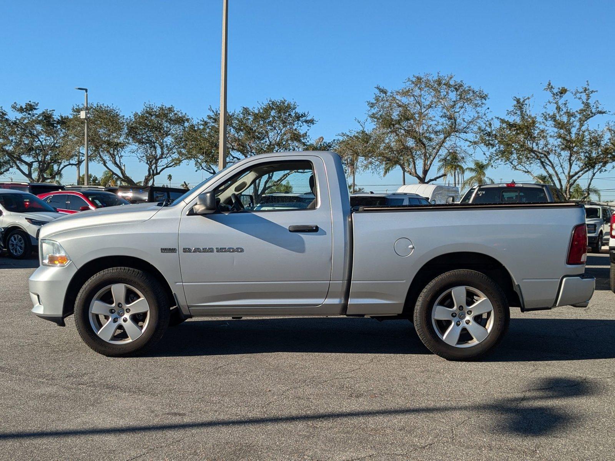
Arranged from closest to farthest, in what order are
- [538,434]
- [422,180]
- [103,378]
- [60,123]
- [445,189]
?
1. [538,434]
2. [103,378]
3. [445,189]
4. [422,180]
5. [60,123]

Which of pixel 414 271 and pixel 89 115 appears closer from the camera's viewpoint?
pixel 414 271

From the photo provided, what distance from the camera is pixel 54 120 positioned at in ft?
162

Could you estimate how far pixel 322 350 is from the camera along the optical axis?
606cm

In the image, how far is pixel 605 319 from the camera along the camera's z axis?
7797 millimetres

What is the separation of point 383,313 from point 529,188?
929cm

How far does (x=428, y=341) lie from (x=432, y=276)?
618mm

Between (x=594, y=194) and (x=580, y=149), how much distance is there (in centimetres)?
671

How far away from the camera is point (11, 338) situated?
641 cm

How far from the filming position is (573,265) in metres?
5.55

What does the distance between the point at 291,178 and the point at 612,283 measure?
6.18 metres

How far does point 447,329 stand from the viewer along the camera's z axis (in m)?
5.59

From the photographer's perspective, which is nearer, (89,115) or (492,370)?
(492,370)

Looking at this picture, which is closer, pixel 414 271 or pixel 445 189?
pixel 414 271

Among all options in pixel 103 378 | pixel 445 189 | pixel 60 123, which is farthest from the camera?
pixel 60 123

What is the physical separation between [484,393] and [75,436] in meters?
2.98

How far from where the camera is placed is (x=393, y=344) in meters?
6.33

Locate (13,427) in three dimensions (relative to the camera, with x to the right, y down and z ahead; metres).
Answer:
(-1.92, 1.29, 3.96)

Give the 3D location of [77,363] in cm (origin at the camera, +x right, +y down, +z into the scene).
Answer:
(-208, 121, 548)

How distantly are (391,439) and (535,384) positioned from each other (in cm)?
178

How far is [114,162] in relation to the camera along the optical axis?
1801 inches

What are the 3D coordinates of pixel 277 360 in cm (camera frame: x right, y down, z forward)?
(-28, 121, 564)

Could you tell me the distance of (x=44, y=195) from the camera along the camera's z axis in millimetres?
19078
